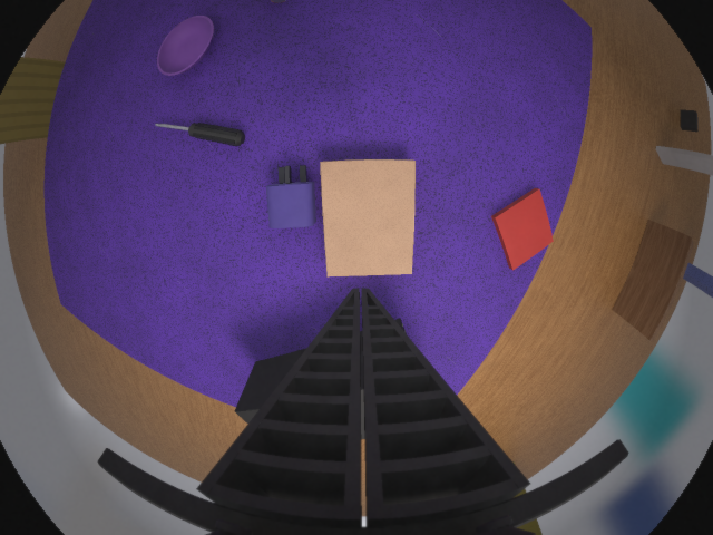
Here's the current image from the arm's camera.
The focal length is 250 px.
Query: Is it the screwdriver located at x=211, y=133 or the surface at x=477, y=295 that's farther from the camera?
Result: The surface at x=477, y=295 is farther.
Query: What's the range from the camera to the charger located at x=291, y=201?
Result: 212 millimeters or so.
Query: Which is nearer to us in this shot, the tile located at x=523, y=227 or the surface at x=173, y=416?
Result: Should be the tile located at x=523, y=227.
